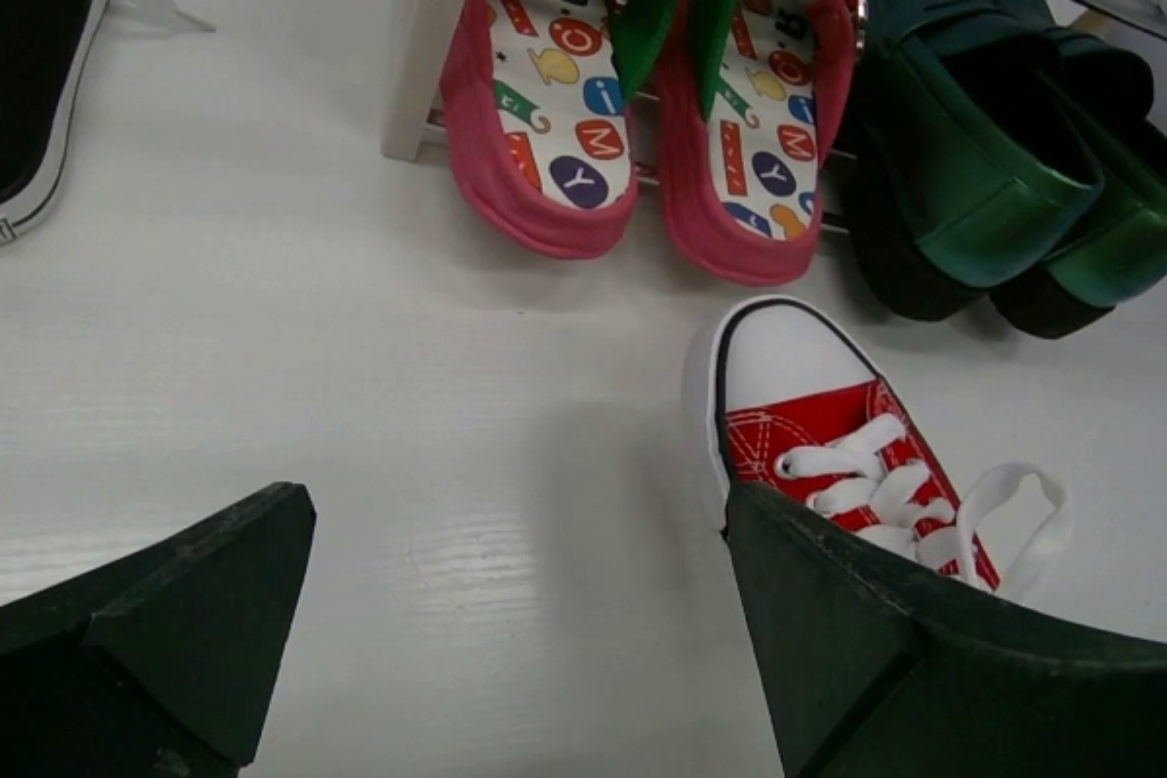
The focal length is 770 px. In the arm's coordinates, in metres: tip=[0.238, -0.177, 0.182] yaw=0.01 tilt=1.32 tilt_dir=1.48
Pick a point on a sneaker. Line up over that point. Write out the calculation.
Sneaker: pixel (10, 4)
Spot straight below the gripper: (373, 622)
Error right in the image ≈ -0.162 m
Error up in the image ≈ 0.210 m
Image right, in the arm's axes = (cos(yaw), sin(yaw)) = (cos(0.01), sin(0.01)) = (1.000, 0.010)
Image up, in the arm's axes = (-sin(yaw), cos(yaw)) = (-0.010, 1.000)
Move = error right × image right + error up × image up = -0.162 × (1.000, 0.010) + 0.210 × (-0.010, 1.000) = (-0.164, 0.208) m
Target = tip + move = (0.238, -0.177) + (-0.164, 0.208) = (0.074, 0.031) m
Length of the move = √((-0.164)² + 0.208²) = 0.265 m
Lined up before the move (within 0.02 m)? 0.265 ≥ 0.02, so no
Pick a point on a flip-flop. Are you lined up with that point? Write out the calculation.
Flip-flop: pixel (752, 90)
Spot straight below the gripper: (373, 622)
Error right in the image ≈ 0.158 m
Error up in the image ≈ 0.262 m
Image right, in the arm's axes = (cos(yaw), sin(yaw)) = (cos(0.01), sin(0.01)) = (1.000, 0.010)
Image up, in the arm's axes = (-sin(yaw), cos(yaw)) = (-0.010, 1.000)
Move = error right × image right + error up × image up = 0.158 × (1.000, 0.010) + 0.262 × (-0.010, 1.000) = (0.155, 0.264) m
Target = tip + move = (0.238, -0.177) + (0.155, 0.264) = (0.393, 0.087) m
Length of the move = √(0.155² + 0.264²) = 0.306 m
Lined up (within 0.02 m)? 0.306 ≥ 0.02, so no
